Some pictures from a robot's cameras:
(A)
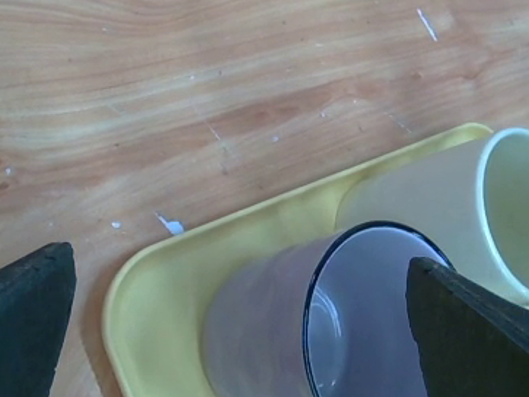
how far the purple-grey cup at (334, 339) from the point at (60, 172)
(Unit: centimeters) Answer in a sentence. The direct distance between the purple-grey cup at (334, 339) and the point at (60, 172) works out to 15.4 cm.
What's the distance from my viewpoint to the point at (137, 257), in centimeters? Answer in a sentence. By my estimate, the point at (137, 257) is 24.5 cm from the camera.
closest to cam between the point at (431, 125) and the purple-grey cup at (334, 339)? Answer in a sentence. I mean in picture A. Of the point at (431, 125) and the purple-grey cup at (334, 339), the lower depth value goes to the purple-grey cup at (334, 339).
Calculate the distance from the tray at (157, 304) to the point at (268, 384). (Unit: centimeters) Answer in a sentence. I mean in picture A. distance from the tray at (157, 304) to the point at (268, 384) is roughly 6.8 cm
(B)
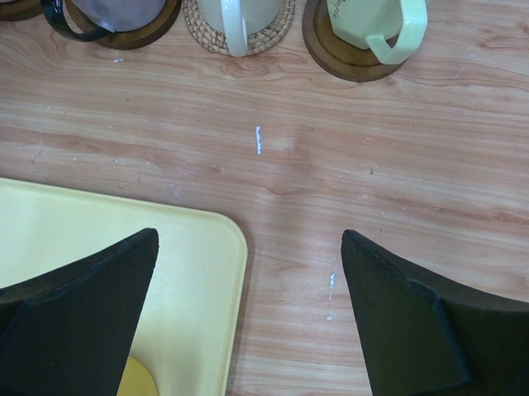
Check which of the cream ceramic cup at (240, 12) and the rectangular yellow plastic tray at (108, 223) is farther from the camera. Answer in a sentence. Of the cream ceramic cup at (240, 12) and the rectangular yellow plastic tray at (108, 223), the more distant from the viewpoint is the rectangular yellow plastic tray.
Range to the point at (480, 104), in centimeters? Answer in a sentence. The depth of the point at (480, 104) is 29.7 cm.
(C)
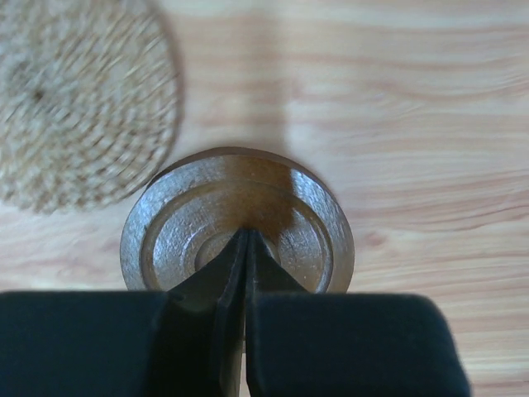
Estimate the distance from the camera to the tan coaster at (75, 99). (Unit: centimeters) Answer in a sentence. Relative to the camera, the tan coaster at (75, 99) sits at a depth of 12.5 cm.
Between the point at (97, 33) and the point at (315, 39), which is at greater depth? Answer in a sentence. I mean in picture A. When the point at (97, 33) and the point at (315, 39) are compared by camera distance, the farther is the point at (315, 39).
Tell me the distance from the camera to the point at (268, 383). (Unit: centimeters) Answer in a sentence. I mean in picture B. The camera depth at the point at (268, 383) is 27.4 cm.
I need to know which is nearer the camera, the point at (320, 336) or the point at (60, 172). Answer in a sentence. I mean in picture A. In the depth comparison of the point at (320, 336) and the point at (60, 172), the closer one is the point at (60, 172).
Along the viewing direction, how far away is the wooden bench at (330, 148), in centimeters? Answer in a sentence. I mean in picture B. The distance between the lens and the wooden bench at (330, 148) is 29.5 cm.
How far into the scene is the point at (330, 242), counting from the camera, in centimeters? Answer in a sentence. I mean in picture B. Seen from the camera, the point at (330, 242) lies at a depth of 28.6 cm.
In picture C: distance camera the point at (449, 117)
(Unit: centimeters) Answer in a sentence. The distance between the camera and the point at (449, 117) comes out to 13.8 cm.
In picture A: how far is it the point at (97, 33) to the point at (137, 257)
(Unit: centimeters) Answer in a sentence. The distance from the point at (97, 33) to the point at (137, 257) is 11.1 cm.
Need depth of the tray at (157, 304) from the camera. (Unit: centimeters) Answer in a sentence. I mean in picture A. The estimated depth of the tray at (157, 304) from the camera is 25.3 cm.
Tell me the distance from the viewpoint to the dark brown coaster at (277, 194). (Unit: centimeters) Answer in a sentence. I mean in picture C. The camera sees the dark brown coaster at (277, 194) at a depth of 14.3 cm.
